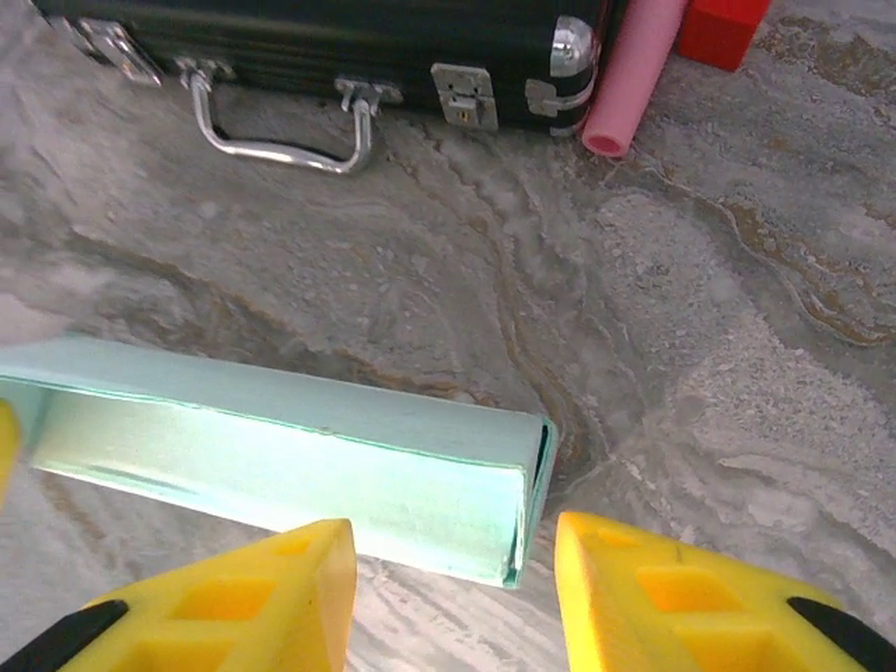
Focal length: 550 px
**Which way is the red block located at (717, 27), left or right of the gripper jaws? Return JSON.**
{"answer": "right"}

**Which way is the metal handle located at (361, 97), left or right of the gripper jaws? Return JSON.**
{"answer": "left"}

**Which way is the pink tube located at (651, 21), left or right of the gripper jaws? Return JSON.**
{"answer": "right"}

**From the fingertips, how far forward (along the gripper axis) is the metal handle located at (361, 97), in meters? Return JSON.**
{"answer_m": 0.21}

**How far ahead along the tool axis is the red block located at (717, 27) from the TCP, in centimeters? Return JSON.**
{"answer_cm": 21}

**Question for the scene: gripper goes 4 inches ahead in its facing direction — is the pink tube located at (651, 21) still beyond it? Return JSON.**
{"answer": true}

